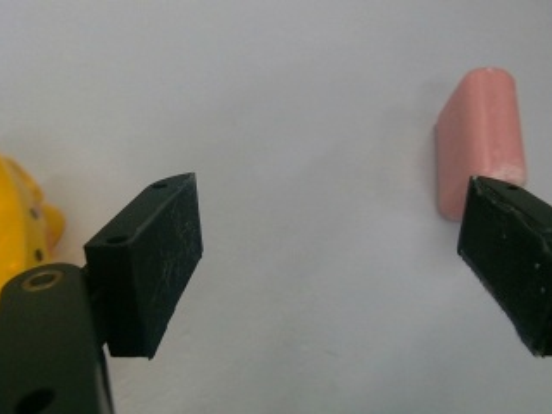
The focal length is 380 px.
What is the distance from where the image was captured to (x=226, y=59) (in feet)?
0.898

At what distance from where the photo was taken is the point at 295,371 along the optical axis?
0.195m

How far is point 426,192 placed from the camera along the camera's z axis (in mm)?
231

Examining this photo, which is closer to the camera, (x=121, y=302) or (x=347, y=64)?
(x=121, y=302)

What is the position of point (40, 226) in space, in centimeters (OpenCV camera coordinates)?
(-10.9, 0.9, 18.3)

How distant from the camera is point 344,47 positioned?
0.275 metres

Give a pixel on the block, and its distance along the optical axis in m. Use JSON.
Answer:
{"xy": [480, 137], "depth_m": 0.185}

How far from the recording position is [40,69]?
0.272 metres

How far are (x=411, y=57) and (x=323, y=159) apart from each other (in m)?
0.110

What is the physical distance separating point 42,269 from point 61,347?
2.5cm

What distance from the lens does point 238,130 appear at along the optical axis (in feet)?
0.824

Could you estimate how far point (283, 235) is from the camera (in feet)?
0.731

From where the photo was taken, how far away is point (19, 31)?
11.21 inches

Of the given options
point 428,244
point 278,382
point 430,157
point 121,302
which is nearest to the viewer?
point 121,302

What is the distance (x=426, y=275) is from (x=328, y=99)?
5.29 inches

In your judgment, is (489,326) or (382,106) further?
(382,106)

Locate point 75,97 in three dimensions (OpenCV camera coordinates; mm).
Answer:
(-134, -74, 263)

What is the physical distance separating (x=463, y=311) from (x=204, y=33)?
0.849 feet
